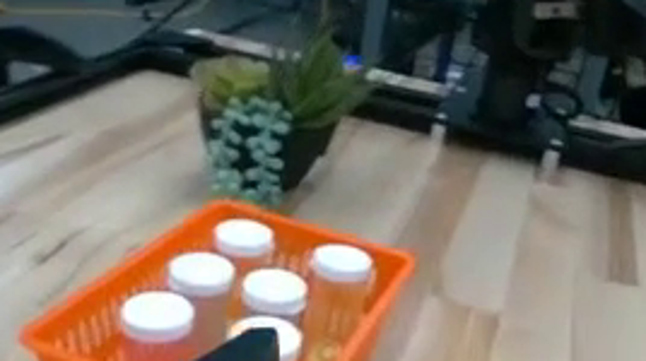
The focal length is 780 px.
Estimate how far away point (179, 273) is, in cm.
32.7
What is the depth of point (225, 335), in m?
0.34
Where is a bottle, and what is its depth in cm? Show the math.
Position in the image: (155, 314)
Edges: (124, 335), (189, 335)
Span in the image = 189 - 124 = 65 px
True span ≈ 2.3 cm
Distance = focal length × true span / span in the image = 780 × 2.3 / 65 = 27.6 cm
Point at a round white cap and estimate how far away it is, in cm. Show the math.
Position in the image: (273, 287)
Edges: (245, 288), (304, 296)
Span in the image = √((304 - 245)² + (296 - 288)²) = 60 px
True span ≈ 2.5 cm
Distance = focal length × true span / span in the image = 780 × 2.5 / 60 = 32.5 cm
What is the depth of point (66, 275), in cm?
42.7
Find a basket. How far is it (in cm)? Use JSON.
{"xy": [73, 335], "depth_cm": 30.9}
